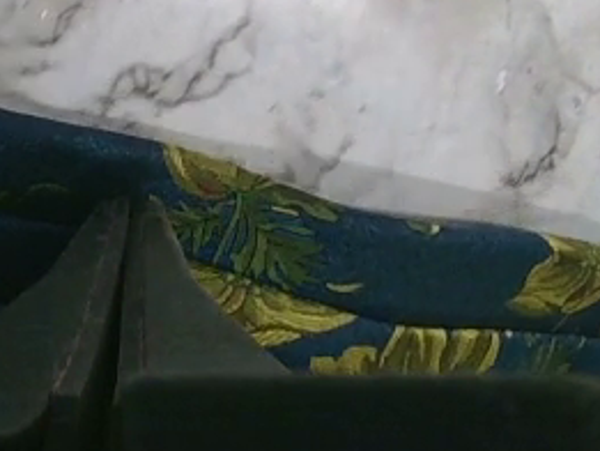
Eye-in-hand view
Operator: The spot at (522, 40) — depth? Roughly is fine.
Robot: approx. 19 centimeters
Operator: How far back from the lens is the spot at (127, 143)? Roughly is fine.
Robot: approx. 15 centimeters
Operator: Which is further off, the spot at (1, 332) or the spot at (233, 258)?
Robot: the spot at (233, 258)
